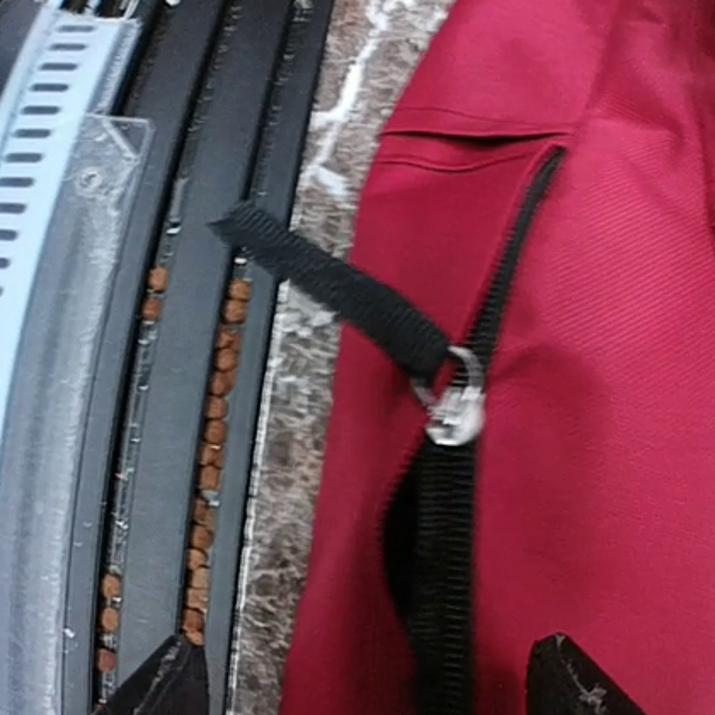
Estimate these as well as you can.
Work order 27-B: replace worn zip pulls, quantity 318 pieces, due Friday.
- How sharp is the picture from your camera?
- Somewhat blurry and grainy
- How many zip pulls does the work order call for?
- 318 pieces
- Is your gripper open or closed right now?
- It is open, with its two fingertips well apart at the bottom of the view.
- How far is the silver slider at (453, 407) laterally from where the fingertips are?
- 15 millimetres to the right
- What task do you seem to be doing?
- Working a bag-like item's zipper
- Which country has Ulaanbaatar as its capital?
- Mongolia
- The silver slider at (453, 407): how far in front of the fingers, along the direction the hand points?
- 25 millimetres
